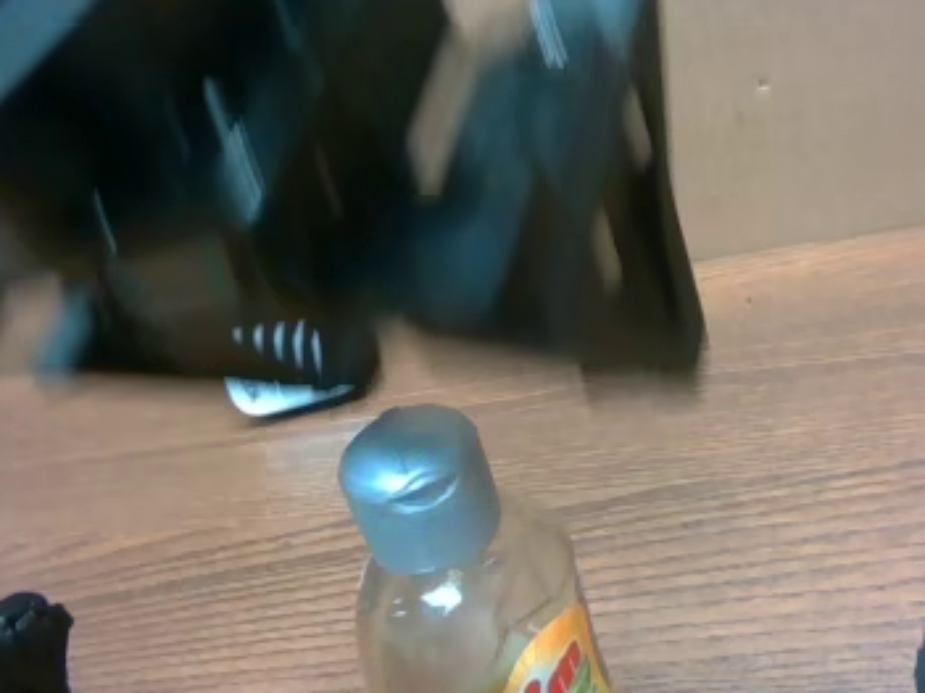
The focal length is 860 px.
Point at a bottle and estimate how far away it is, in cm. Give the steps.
Position in the image: (480, 657)
Edges: (363, 655), (577, 589)
Apparent span = sqrt((577 - 363)**2 + (655 - 589)**2) = 224 px
Real span ~ 5.2 cm
Depth = focal length * real span / apparent span = 860 * 5.2 / 224 = 20.0 cm
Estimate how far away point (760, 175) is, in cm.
57.5
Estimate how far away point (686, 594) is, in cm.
34.0
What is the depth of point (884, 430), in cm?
39.7
